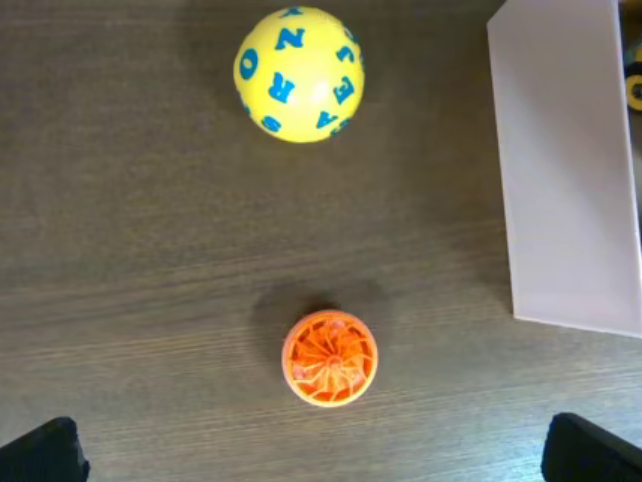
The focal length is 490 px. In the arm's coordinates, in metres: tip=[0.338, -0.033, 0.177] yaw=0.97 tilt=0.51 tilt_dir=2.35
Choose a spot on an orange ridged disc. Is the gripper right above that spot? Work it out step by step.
Orange ridged disc: at (328, 358)
Going straight down, the gripper lands at: (285, 348)
Gap right in the image ≈ 0.023 m
Gap up in the image ≈ -0.005 m
Image right, in the arm's axes = (cos(yaw), sin(yaw)) = (cos(0.97), sin(0.97)) = (0.565, 0.825)
Image up, in the arm's axes = (-sin(yaw), cos(yaw)) = (-0.825, 0.565)
Move = gap right * image right + gap up * image up = 0.023 * (0.565, 0.825) + (-0.005) * (-0.825, 0.565) = (0.017, 0.016) m
Goal = tip + move = (0.338, -0.033) + (0.017, 0.016) = (0.355, -0.017) m
Distance to move = sqrt(0.017^2 + 0.016^2) = 0.023 m
Lined up (within 0.02 m)? 0.023 >= 0.02, so no
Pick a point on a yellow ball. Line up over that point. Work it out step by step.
Yellow ball: at (298, 62)
Going straight down, the gripper lands at: (285, 348)
Gap right in the image ≈ 0.004 m
Gap up in the image ≈ 0.136 m
Image right, in the arm's axes = (cos(yaw), sin(yaw)) = (cos(0.97), sin(0.97)) = (0.565, 0.825)
Image up, in the arm's axes = (-sin(yaw), cos(yaw)) = (-0.825, 0.565)
Move = gap right * image right + gap up * image up = 0.004 * (0.565, 0.825) + 0.136 * (-0.825, 0.565) = (-0.110, 0.080) m
Goal = tip + move = (0.338, -0.033) + (-0.110, 0.080) = (0.228, 0.047) m
Distance to move = sqrt((-0.110)^2 + 0.080^2) = 0.136 m
Already lined up (within 0.02 m)? 0.136 >= 0.02, so no
